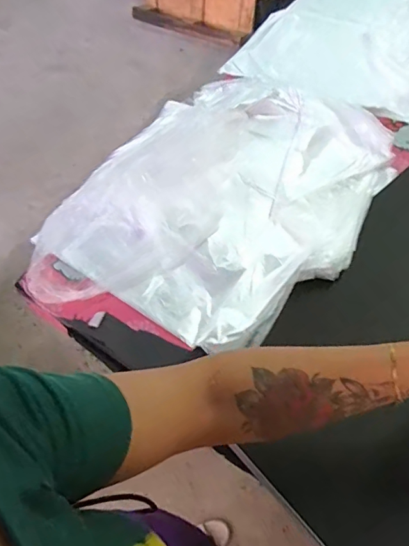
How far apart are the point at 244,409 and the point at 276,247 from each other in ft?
1.140

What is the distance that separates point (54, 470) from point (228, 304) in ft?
1.367

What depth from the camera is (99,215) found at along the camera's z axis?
78.0cm

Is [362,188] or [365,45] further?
[365,45]

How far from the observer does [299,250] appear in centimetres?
66.7

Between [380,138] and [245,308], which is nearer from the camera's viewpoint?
[245,308]

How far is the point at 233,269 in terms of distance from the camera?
0.712 metres

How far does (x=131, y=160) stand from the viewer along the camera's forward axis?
0.783 metres

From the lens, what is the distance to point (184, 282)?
28.80 inches

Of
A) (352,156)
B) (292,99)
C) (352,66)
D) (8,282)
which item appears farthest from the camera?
(8,282)

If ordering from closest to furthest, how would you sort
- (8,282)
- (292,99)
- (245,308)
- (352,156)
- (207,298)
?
(245,308), (207,298), (352,156), (292,99), (8,282)

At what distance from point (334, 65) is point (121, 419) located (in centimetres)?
95.1

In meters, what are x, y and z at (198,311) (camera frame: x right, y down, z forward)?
(-0.006, 0.053, 0.691)

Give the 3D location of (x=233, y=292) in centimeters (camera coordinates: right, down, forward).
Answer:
(4.3, 2.6, 67.3)

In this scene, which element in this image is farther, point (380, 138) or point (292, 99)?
point (292, 99)

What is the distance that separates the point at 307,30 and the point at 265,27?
0.114m

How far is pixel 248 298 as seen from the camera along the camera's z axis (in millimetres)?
643

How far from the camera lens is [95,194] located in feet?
2.526

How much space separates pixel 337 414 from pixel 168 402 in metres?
0.149

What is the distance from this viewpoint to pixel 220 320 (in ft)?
2.114

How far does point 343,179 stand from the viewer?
0.771 m

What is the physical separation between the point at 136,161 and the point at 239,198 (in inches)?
7.16

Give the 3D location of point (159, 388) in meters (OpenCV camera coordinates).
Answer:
(-0.035, 0.092, 0.387)
